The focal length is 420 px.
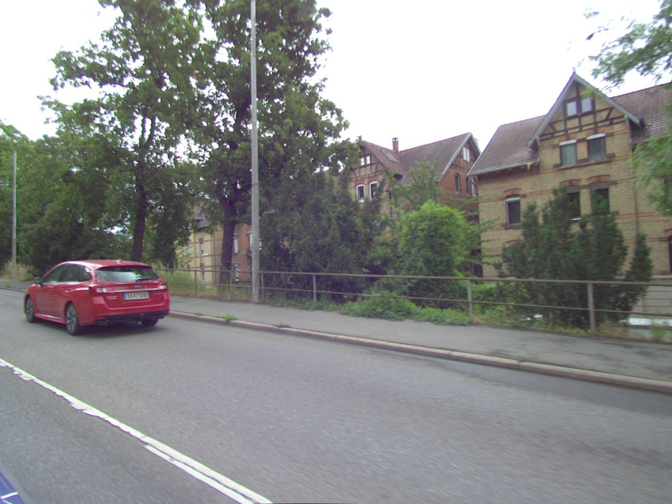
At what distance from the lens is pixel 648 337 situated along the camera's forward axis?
6.84 metres

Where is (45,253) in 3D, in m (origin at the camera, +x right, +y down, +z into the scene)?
(-17.73, 0.05, 24.37)

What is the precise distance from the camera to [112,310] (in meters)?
6.98

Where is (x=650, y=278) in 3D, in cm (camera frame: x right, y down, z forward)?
(567, 46, 802)

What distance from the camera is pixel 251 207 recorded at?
40.0ft

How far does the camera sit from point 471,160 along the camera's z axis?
37243 mm

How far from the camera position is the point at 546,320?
315 inches

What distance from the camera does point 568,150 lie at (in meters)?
26.3

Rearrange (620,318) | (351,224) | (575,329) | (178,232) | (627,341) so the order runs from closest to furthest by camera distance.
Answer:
(627,341), (575,329), (620,318), (351,224), (178,232)

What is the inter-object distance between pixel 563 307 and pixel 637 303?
1.27 metres

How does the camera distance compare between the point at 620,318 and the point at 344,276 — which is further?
the point at 344,276

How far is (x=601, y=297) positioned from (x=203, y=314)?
8.51 metres

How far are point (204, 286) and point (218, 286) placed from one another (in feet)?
2.18

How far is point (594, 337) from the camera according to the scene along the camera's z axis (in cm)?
705

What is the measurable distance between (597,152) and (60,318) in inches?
1252

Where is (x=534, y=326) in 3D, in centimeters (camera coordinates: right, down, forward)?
(371, 137, 818)

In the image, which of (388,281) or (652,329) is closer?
(652,329)

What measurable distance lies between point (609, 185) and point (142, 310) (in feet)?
85.4

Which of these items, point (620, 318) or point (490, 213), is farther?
point (490, 213)

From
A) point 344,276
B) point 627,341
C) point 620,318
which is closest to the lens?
point 627,341

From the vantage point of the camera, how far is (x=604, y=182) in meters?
24.9

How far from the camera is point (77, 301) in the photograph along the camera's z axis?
7558mm

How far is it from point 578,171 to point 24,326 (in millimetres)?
27701
